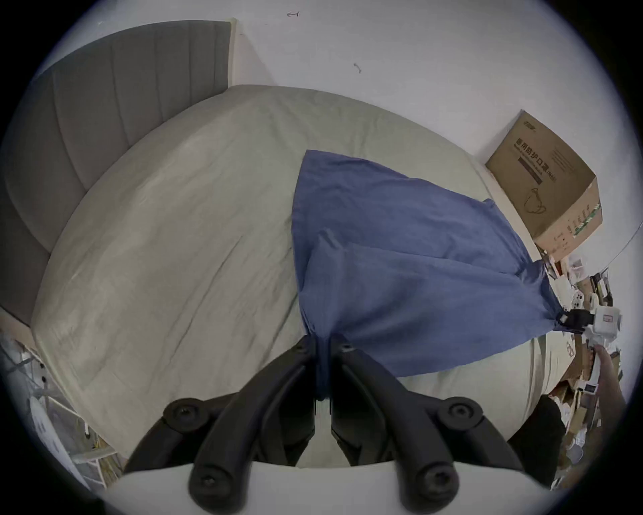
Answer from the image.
Q: Report the depth difference of the surface at <263, 167> with respect to the surface at <197, 227>. [inches] Format: JSON
A: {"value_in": 3.0}
Q: what is distance of the surface at <471, 169> to the camera
[inches] Format: JSON
A: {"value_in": 23.0}
Q: How far from the surface at <390, 121> is the surface at <471, 169> (inches)? Format: JSON
A: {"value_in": 15.6}
Q: Depth of the surface at <390, 121> minus depth of the surface at <322, 216> (inches)? Format: JSON
A: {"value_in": 13.1}
Q: Can you measure the surface at <197, 227> to the surface at <319, 213> (inches)? Format: JSON
A: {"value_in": 6.3}
